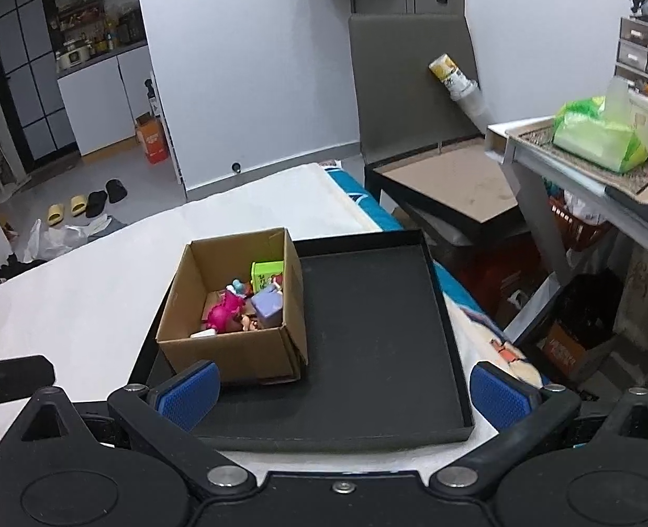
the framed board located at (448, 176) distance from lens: 86 cm.
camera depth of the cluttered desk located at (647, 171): 34 cm.
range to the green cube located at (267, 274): 55 cm.
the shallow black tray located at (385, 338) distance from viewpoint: 51 cm.
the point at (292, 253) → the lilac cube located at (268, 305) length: 9 cm.
